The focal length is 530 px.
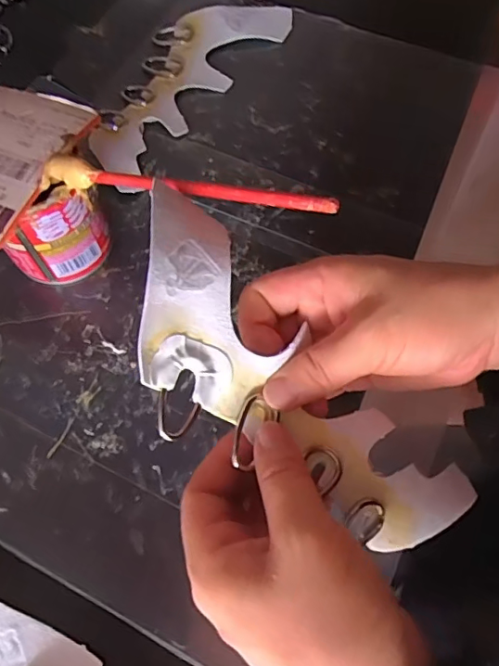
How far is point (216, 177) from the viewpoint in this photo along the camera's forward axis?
0.361 metres

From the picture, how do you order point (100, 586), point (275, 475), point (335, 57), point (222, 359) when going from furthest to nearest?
point (335, 57), point (100, 586), point (222, 359), point (275, 475)

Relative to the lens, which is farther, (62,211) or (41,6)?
(41,6)

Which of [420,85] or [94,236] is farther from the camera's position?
[420,85]

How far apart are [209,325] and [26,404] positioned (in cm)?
14.2

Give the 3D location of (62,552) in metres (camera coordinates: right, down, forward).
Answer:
(-0.090, 0.106, 0.255)

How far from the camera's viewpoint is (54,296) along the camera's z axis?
328 mm

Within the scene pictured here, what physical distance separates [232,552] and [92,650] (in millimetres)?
108

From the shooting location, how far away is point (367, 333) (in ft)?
0.688

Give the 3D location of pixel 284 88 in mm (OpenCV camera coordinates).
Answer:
(26, -185, 399)

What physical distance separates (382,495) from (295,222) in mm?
180

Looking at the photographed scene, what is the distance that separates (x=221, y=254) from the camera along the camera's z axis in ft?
0.735

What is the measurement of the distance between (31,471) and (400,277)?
0.207 m

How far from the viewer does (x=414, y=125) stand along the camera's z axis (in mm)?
377

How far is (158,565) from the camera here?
254 mm

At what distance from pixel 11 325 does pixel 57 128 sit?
117 mm

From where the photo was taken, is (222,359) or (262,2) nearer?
(222,359)

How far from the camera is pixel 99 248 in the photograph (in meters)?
0.323

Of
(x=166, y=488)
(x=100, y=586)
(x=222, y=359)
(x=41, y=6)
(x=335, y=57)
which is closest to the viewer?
(x=222, y=359)

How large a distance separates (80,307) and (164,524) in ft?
0.459

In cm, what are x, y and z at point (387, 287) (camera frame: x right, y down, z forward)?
(5.6, -1.9, 21.5)

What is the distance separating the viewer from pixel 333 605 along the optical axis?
0.161 metres

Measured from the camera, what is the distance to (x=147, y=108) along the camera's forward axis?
0.387 meters
